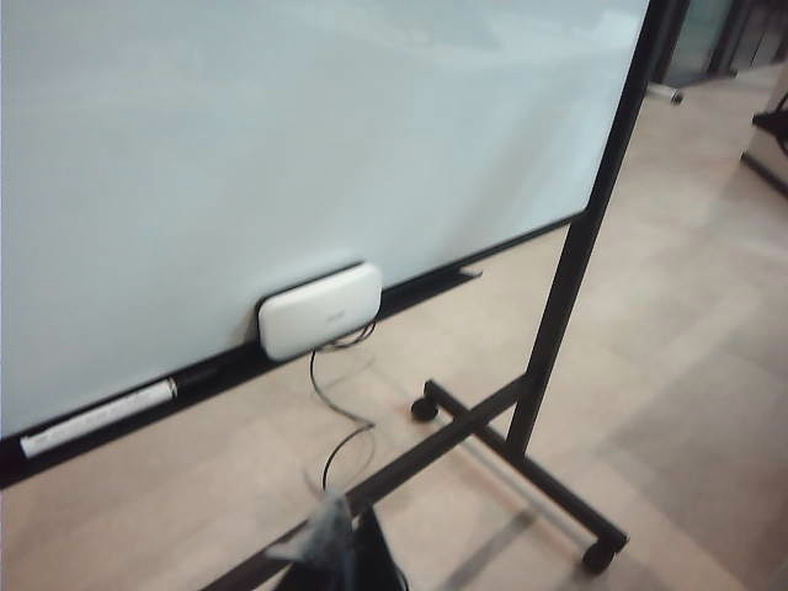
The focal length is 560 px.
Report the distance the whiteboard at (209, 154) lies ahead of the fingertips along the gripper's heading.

33 cm along the approach axis.

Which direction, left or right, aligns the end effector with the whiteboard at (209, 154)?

Should be left.

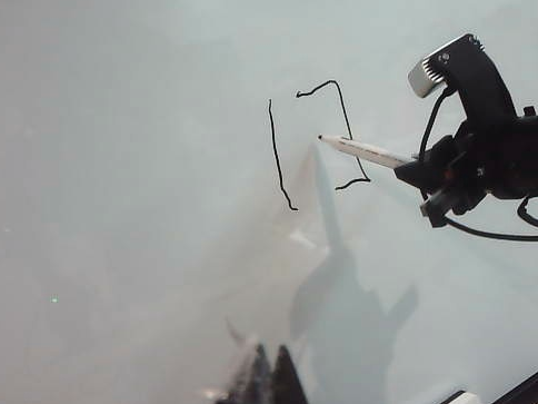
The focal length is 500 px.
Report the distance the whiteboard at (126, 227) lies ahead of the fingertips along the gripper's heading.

31 cm along the approach axis.

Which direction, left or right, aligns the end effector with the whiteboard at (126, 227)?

Should be left.

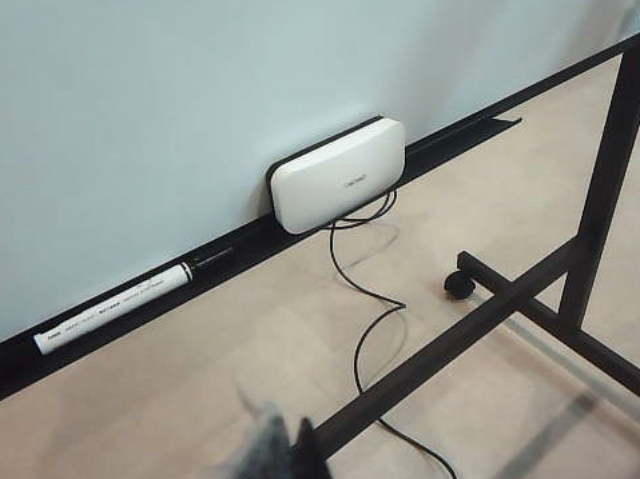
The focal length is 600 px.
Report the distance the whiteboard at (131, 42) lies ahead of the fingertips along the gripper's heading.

29 cm along the approach axis.

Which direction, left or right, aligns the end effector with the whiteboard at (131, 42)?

Should be left.

